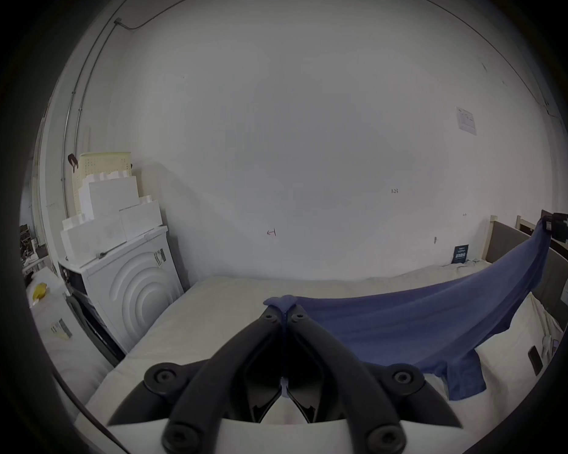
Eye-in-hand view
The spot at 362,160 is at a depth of 0.740 metres.
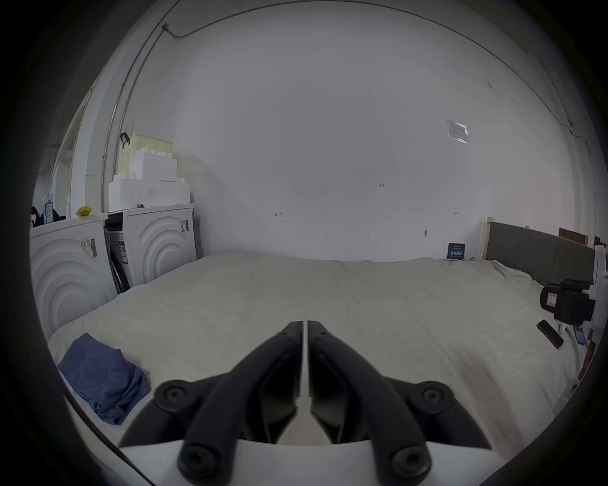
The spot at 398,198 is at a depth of 1.024 metres.
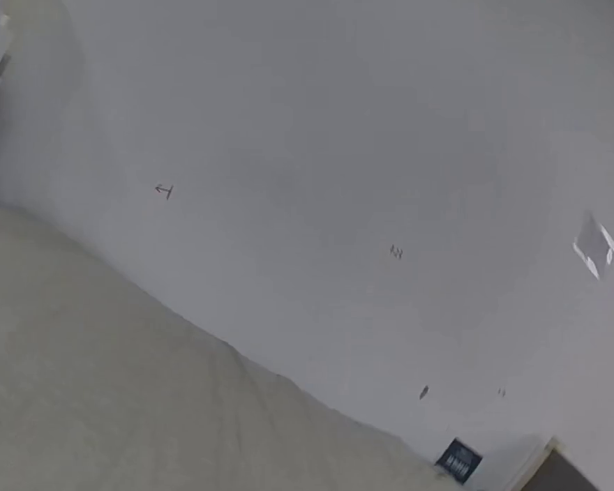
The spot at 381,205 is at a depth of 1.151 metres.
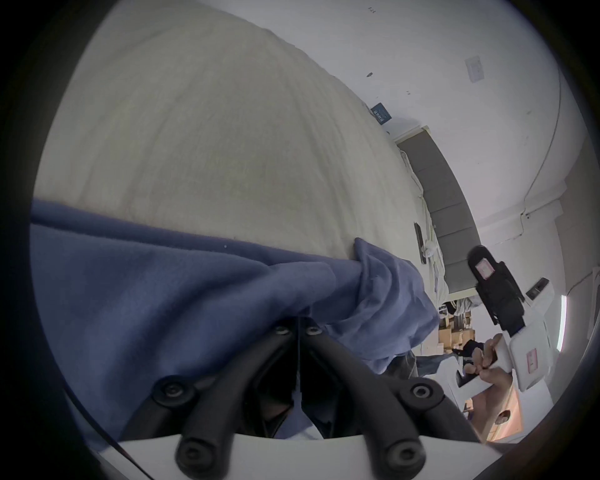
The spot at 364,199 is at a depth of 0.277 metres.
